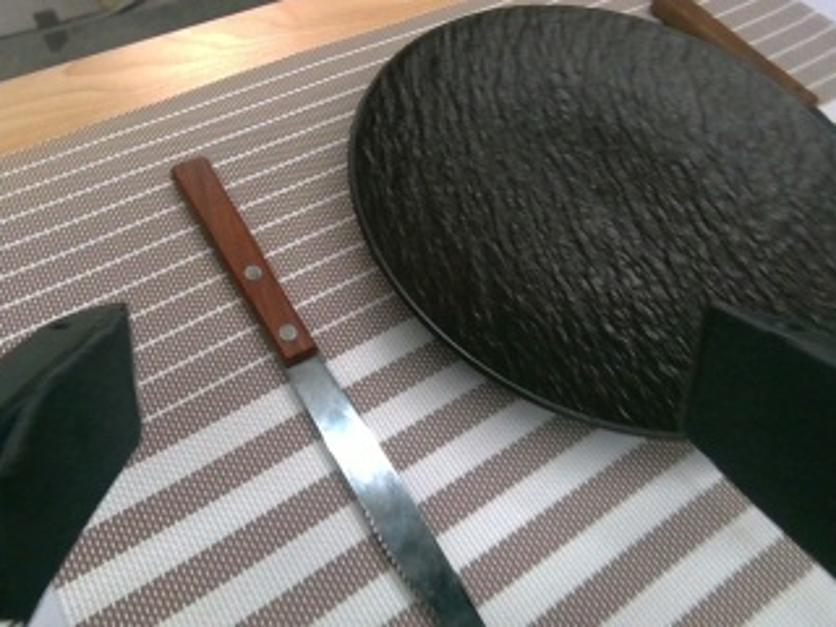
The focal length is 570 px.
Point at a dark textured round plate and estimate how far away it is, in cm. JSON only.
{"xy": [602, 186], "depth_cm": 23.6}
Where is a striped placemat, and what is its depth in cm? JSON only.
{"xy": [596, 529], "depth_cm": 17.9}
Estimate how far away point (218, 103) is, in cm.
25.6
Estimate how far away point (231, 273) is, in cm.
20.8
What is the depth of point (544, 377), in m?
0.180
